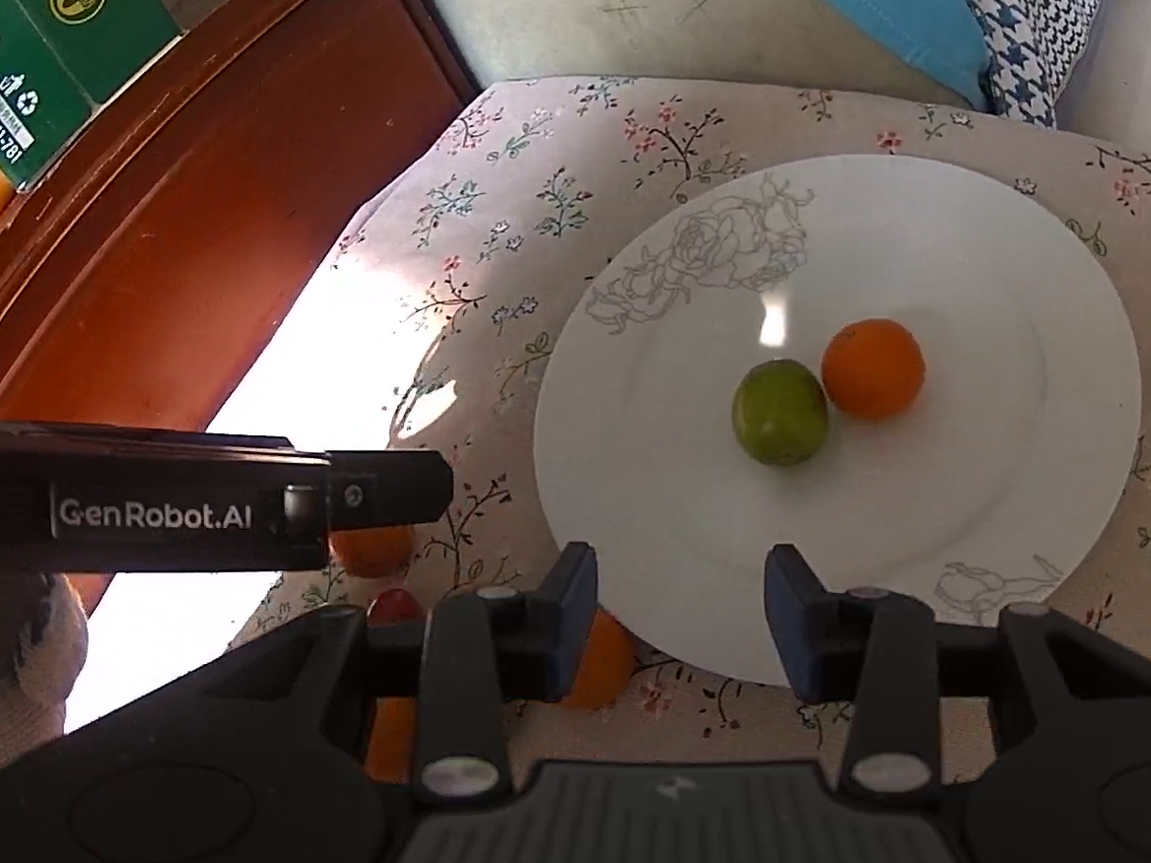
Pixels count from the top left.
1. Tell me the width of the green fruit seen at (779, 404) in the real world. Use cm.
Maybe 3 centimeters.
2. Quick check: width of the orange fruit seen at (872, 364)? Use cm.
My estimate is 3 centimeters.
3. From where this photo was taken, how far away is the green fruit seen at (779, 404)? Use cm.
That's 22 centimeters.
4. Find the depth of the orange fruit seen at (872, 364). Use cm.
The orange fruit seen at (872, 364) sits about 21 centimeters away.
